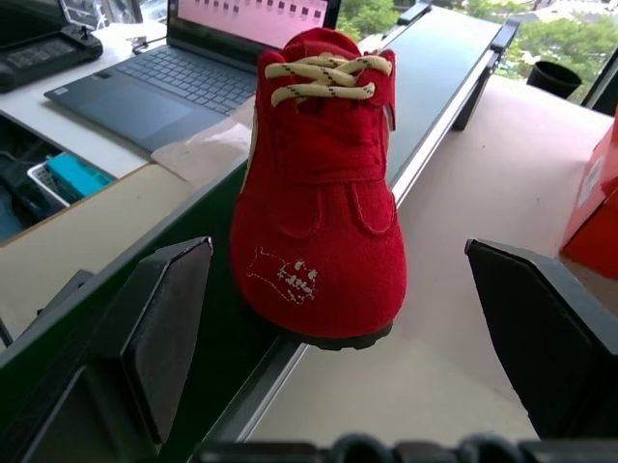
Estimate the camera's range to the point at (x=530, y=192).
33.9 centimetres.
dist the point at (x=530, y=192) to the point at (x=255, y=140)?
28.5 centimetres.
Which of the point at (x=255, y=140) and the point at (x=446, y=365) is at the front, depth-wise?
The point at (x=255, y=140).
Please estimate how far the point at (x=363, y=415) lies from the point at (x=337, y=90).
15.6 centimetres.
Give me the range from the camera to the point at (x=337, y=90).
14.0 centimetres.
